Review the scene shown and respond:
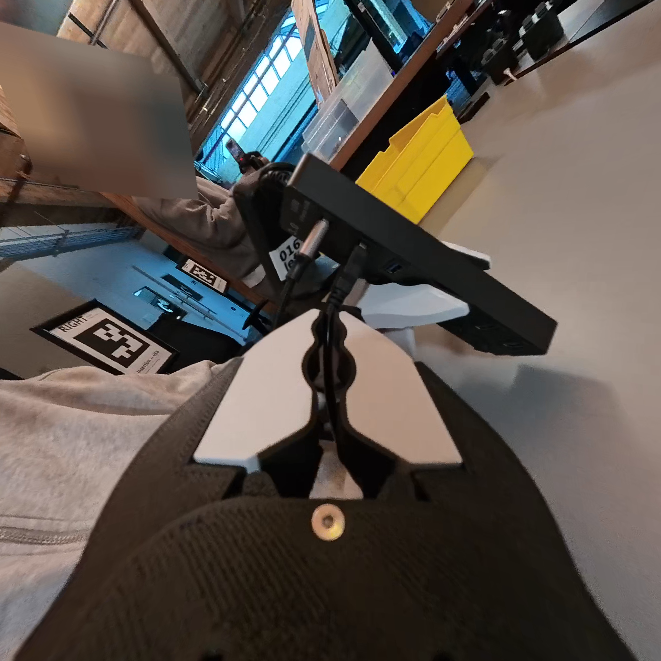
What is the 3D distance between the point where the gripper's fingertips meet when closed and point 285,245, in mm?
110

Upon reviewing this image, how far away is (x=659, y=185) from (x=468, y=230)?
16.8cm

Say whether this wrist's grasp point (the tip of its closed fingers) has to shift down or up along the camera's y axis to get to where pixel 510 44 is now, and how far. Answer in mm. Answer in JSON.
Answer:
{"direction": "up", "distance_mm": 554}

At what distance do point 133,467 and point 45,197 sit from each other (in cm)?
507.5

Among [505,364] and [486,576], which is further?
[505,364]

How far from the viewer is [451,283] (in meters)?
0.14

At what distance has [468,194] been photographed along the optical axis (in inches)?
16.11

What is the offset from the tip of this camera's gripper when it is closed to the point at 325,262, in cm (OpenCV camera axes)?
(-0.4, -5.0, 8.8)

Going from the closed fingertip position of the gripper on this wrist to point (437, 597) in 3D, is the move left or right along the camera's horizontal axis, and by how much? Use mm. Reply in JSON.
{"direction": "right", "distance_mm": 17}

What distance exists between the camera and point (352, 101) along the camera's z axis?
0.77m

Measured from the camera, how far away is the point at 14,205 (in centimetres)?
324.8

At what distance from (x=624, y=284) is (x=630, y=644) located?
0.18 m

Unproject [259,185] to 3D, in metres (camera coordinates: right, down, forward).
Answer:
(-0.049, -0.099, 0.189)

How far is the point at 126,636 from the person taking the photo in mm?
38

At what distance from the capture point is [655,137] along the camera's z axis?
22.2cm

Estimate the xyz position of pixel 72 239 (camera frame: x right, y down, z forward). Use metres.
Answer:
(-3.657, -1.289, 3.925)

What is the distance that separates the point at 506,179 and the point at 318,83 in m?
1.19

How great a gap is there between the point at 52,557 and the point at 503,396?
12.29 inches

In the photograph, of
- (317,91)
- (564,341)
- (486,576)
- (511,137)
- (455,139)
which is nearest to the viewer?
(486,576)

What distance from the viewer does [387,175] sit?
1.407 feet

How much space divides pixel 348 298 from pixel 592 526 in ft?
0.53

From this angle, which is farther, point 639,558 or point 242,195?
point 242,195

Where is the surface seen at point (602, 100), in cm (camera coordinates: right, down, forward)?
(29.4, -24.8, 29.9)

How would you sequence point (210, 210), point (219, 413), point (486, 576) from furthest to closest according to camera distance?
point (210, 210)
point (219, 413)
point (486, 576)

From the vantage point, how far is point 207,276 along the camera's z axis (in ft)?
5.60

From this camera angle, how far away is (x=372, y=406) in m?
0.08

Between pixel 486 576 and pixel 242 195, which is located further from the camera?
pixel 242 195
